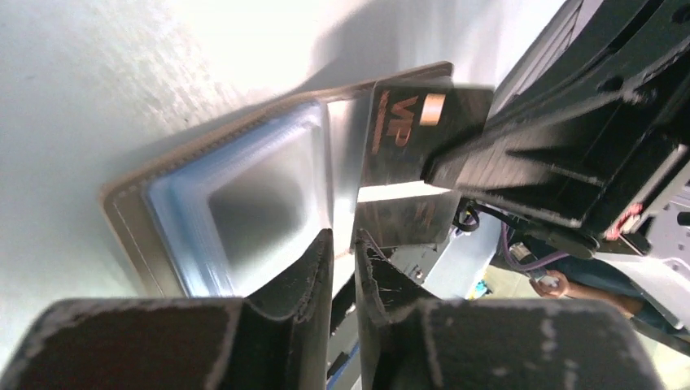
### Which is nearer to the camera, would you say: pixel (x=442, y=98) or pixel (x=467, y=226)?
pixel (x=442, y=98)

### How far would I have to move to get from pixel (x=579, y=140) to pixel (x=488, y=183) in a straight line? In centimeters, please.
4.6 cm

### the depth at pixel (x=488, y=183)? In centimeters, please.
16.5 cm

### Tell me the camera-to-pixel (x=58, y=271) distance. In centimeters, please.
9.3 cm

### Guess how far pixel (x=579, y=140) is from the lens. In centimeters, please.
16.2 cm

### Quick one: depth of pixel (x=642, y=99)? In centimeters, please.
14.4 cm

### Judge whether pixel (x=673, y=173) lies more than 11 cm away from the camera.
yes

